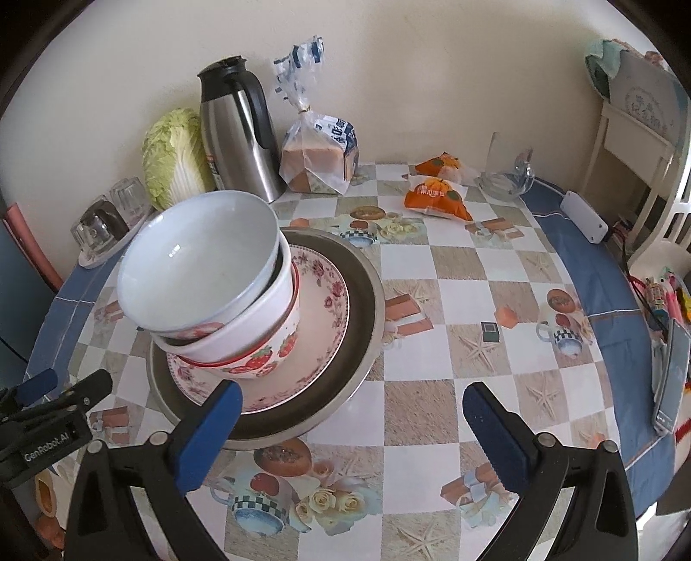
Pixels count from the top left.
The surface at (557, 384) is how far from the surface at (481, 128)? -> 49.6 centimeters
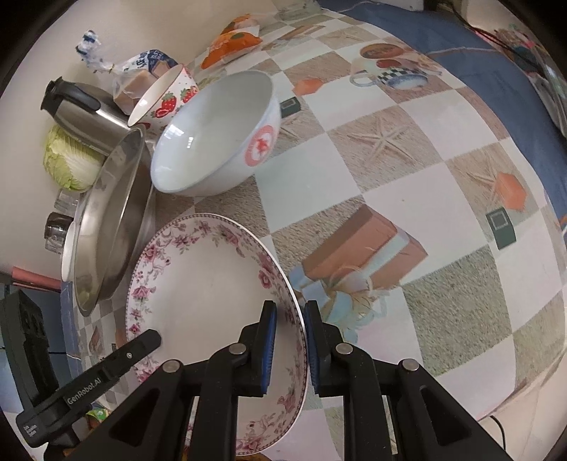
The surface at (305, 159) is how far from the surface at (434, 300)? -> 12.9 centimeters
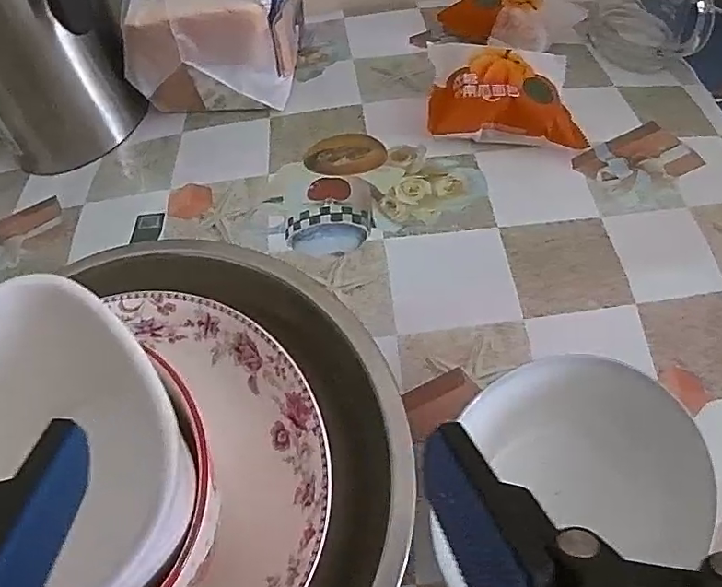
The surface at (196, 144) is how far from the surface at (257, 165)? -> 5.6 centimeters
